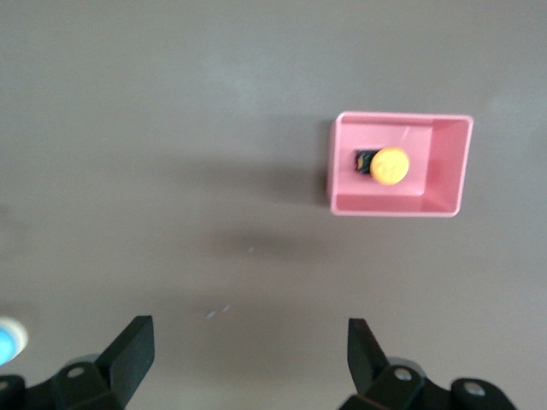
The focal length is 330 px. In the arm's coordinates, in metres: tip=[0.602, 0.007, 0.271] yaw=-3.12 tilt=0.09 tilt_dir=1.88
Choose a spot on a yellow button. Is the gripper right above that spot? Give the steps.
Yellow button: at (390, 164)
Spot straight below the gripper: (259, 210)
Gap right in the picture ≈ 0.137 m
Gap up in the picture ≈ 0.064 m
Picture right, in the arm's axes = (cos(yaw), sin(yaw)) = (cos(-3.12), sin(-3.12)) = (-1.000, -0.022)
Picture up, in the arm's axes = (-sin(yaw), cos(yaw)) = (0.022, -1.000)
Move = gap right × picture right + gap up × picture up = 0.137 × (-1.000, -0.022) + 0.064 × (0.022, -1.000) = (-0.136, -0.067) m
Goal = tip + move = (0.602, 0.007) + (-0.136, -0.067) = (0.466, -0.060) m
Length of the move = √((-0.136)² + (-0.067)²) = 0.152 m
Lined up (within 0.02 m)? 0.152 ≥ 0.02, so no
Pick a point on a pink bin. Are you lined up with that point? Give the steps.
Pink bin: at (436, 140)
Spot straight below the gripper: (259, 210)
Gap right in the picture ≈ 0.220 m
Gap up in the picture ≈ 0.087 m
Picture right, in the arm's axes = (cos(yaw), sin(yaw)) = (cos(-3.12), sin(-3.12)) = (-1.000, -0.022)
Picture up, in the arm's axes = (-sin(yaw), cos(yaw)) = (0.022, -1.000)
Move = gap right × picture right + gap up × picture up = 0.220 × (-1.000, -0.022) + 0.087 × (0.022, -1.000) = (-0.218, -0.092) m
Goal = tip + move = (0.602, 0.007) + (-0.218, -0.092) = (0.384, -0.085) m
Length of the move = √((-0.218)² + (-0.092)²) = 0.237 m
Lined up (within 0.02 m)? 0.237 ≥ 0.02, so no
